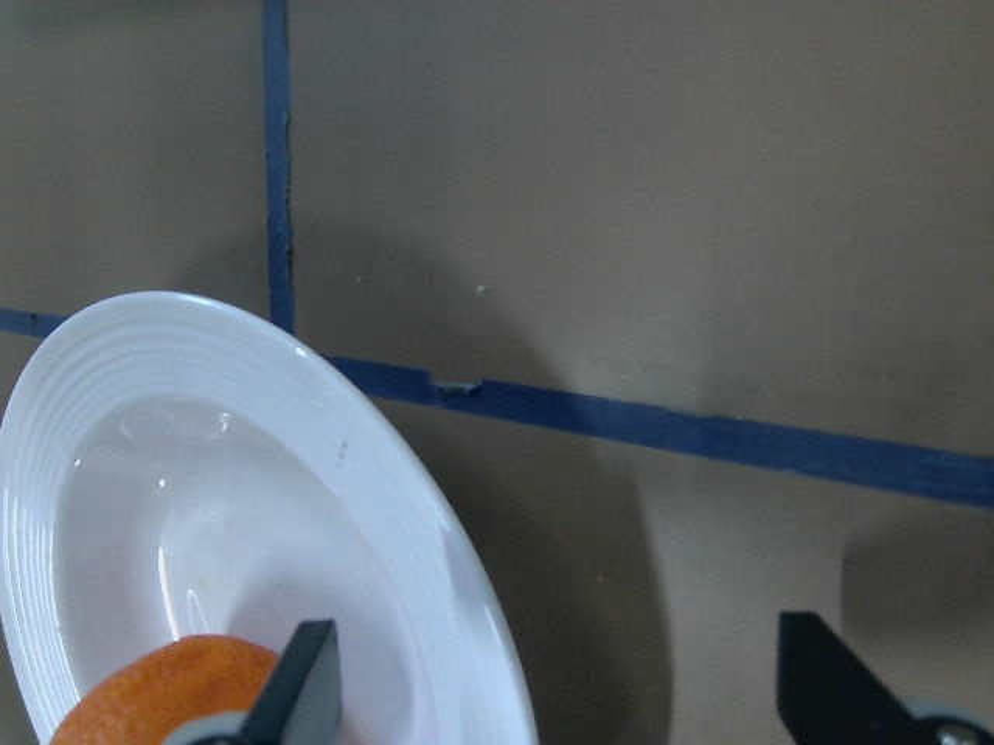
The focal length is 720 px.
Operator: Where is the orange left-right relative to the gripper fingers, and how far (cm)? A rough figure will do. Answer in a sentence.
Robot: The left/right displacement of the orange relative to the tool tip is 10 cm to the left.
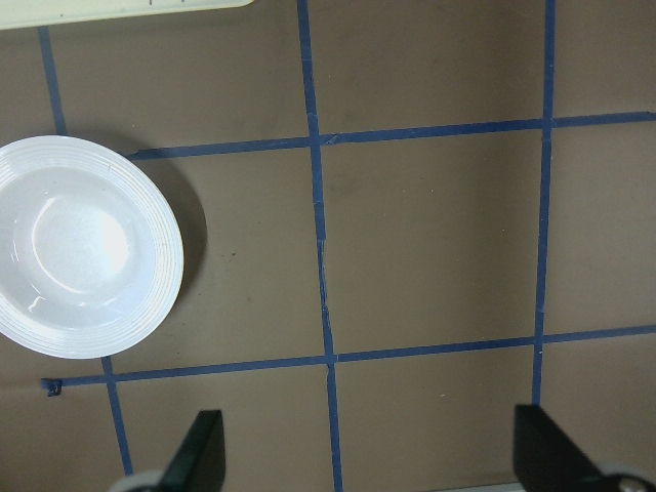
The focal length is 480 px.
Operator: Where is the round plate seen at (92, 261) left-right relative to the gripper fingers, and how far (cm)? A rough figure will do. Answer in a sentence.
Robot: The left/right displacement of the round plate relative to the tool tip is 26 cm to the left.
